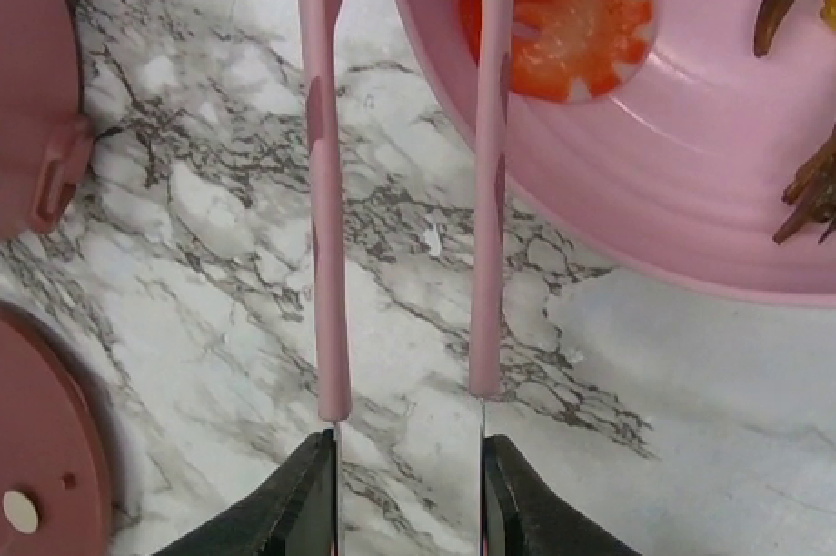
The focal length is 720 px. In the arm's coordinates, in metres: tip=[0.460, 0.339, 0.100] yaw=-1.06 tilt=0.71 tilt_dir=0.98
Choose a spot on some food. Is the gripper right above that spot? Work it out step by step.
Food: at (582, 19)
Going straight down, the gripper lands at: (521, 358)
Error right in the picture ≈ 0.020 m
Error up in the picture ≈ 0.092 m
Picture right, in the arm's axes = (cos(yaw), sin(yaw)) = (cos(-1.06), sin(-1.06)) = (0.489, -0.872)
Picture up, in the arm's axes = (-sin(yaw), cos(yaw)) = (0.872, 0.489)
Move = error right * picture right + error up * picture up = 0.020 * (0.489, -0.872) + 0.092 * (0.872, 0.489) = (0.090, 0.028) m
Target = tip + move = (0.460, 0.339) + (0.090, 0.028) = (0.550, 0.367) m
Length of the move = sqrt(0.090^2 + 0.028^2) = 0.094 m
Lined up (within 0.02 m)? 0.094 >= 0.02, so no
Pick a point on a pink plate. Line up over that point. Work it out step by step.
Pink plate: at (664, 173)
Going straight down, the gripper lands at: (521, 358)
Error right in the picture ≈ 0.041 m
Error up in the picture ≈ 0.054 m
Picture right, in the arm's axes = (cos(yaw), sin(yaw)) = (cos(-1.06), sin(-1.06)) = (0.489, -0.872)
Picture up, in the arm's axes = (-sin(yaw), cos(yaw)) = (0.872, 0.489)
Move = error right * picture right + error up * picture up = 0.041 * (0.489, -0.872) + 0.054 * (0.872, 0.489) = (0.067, -0.009) m
Target = tip + move = (0.460, 0.339) + (0.067, -0.009) = (0.527, 0.330) m
Length of the move = sqrt(0.067^2 + (-0.009)^2) = 0.068 m
Lined up already (within 0.02 m)? 0.068 >= 0.02, so no
